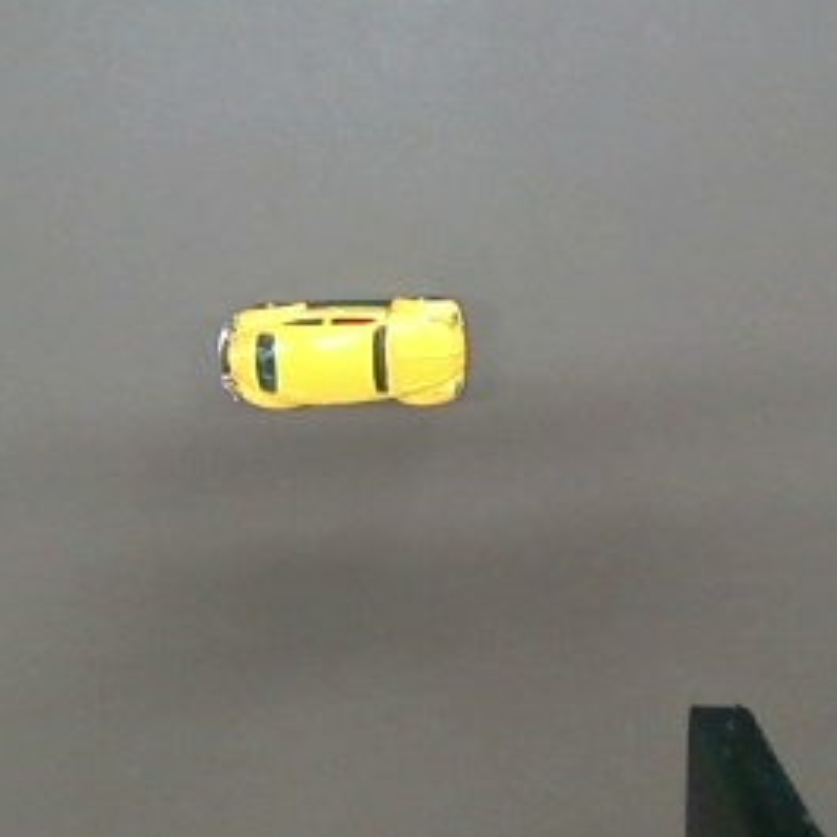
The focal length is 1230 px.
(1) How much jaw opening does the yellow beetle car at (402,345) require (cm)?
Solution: approximately 4.4 centimeters
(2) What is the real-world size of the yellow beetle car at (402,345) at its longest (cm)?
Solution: approximately 10.9 centimeters
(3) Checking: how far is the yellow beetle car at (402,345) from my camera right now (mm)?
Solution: approximately 531 millimeters
